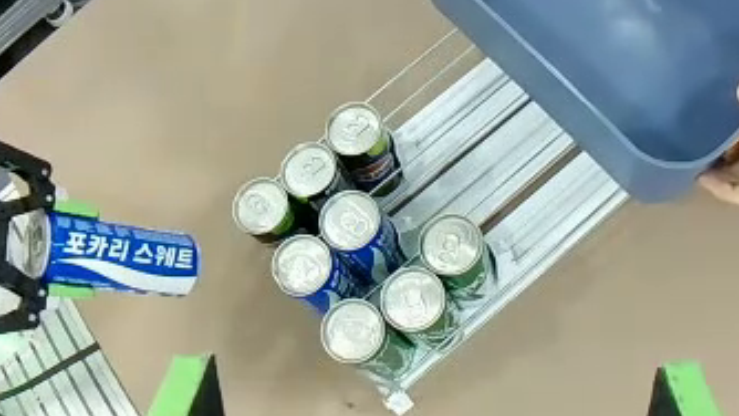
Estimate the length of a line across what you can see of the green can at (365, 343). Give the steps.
Actual size ≈ 4.6 cm
Opposite edges: (346, 364), (386, 323)
Apparent size = √((386 - 346)² + (364 - 323)²) = 57 px
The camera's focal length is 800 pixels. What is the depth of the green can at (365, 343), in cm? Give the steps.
Distance from the camera = focal length · actual size / apparent size = 800 · 4.6 / 57 = 64.6 cm
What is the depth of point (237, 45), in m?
0.91
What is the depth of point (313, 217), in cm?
73.1
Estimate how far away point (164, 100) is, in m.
0.90
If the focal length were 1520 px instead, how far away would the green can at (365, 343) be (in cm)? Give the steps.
Distance from the camera = focal length · actual size / apparent size = 1520 · 4.6 / 57 = 122.7 cm
